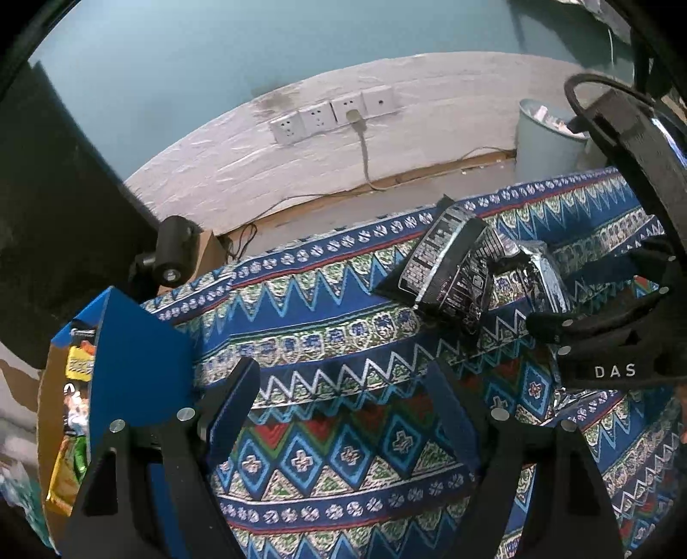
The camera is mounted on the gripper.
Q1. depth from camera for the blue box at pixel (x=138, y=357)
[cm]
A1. around 15.8 cm

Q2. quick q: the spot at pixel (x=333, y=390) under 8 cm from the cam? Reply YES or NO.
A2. NO

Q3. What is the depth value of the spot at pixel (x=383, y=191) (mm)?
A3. around 796 mm

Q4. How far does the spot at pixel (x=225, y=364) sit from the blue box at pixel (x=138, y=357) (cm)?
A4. around 7.6 cm

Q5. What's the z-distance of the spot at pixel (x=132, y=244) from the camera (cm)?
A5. around 60.9 cm

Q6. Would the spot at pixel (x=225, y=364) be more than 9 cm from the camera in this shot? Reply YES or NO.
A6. YES

